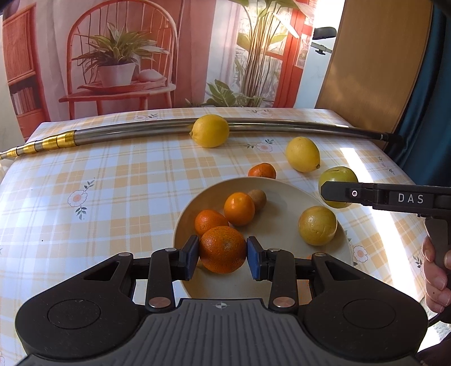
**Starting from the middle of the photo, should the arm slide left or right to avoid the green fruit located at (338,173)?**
Left

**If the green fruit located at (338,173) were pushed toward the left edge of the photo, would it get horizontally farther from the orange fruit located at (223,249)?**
No

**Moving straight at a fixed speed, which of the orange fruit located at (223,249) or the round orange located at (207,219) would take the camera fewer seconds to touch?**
The orange fruit

